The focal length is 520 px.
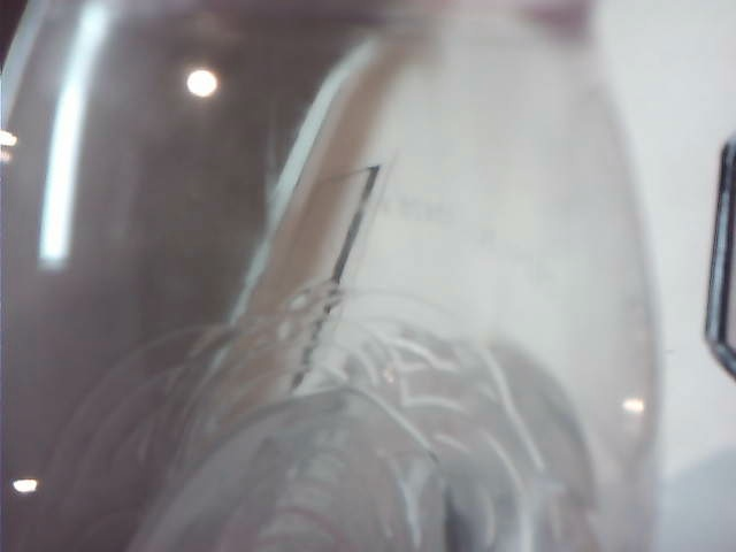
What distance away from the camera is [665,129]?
209mm

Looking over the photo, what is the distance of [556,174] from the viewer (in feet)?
0.74

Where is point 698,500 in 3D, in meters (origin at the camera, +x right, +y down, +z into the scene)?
(0.092, 0.064, 0.150)

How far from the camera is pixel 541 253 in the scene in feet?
0.72

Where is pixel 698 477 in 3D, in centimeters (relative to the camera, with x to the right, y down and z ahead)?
(9.3, 5.8, 15.2)

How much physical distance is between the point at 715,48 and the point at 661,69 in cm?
2.1

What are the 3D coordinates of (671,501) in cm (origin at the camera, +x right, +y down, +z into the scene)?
(8.7, 6.7, 15.5)

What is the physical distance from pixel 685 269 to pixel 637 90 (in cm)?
9.2

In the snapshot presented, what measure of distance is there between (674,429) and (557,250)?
0.273 feet

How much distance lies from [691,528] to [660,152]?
5.34 inches

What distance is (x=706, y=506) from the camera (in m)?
0.15

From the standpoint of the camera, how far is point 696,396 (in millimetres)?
161

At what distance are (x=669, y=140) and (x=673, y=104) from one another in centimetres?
1.8

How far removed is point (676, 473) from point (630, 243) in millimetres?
84

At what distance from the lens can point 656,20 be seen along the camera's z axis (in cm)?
23.7

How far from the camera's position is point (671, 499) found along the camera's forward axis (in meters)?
0.15

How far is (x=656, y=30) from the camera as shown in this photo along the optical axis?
23.4cm

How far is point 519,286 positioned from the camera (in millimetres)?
216
